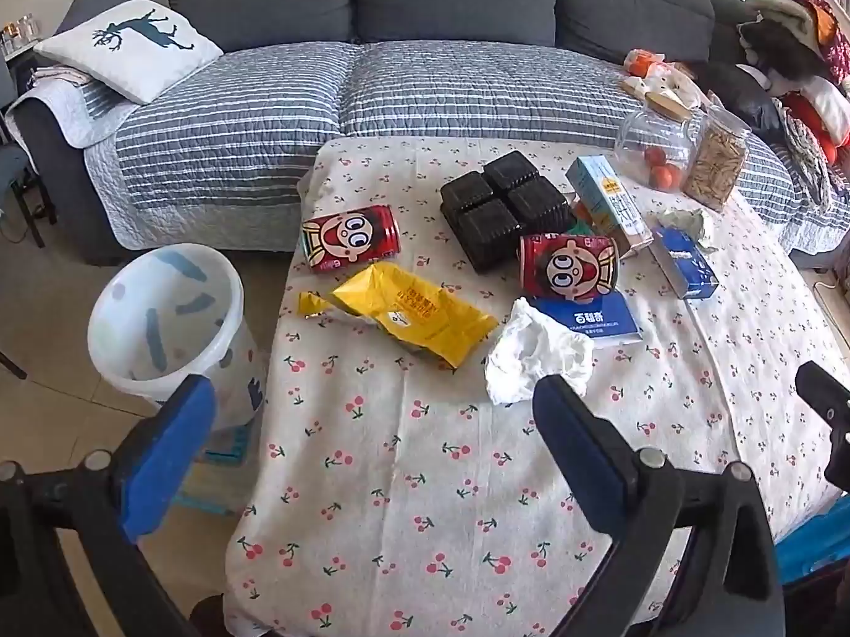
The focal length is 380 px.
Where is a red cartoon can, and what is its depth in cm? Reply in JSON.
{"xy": [349, 237], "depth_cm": 33.2}
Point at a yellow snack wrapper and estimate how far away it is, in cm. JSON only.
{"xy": [414, 316], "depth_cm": 30.5}
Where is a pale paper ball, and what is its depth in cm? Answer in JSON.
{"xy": [685, 222], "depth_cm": 34.8}
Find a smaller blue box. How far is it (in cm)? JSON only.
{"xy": [685, 263], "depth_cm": 30.2}
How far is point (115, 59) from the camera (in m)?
0.56
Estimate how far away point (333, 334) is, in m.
0.31
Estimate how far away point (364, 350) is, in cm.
29.4
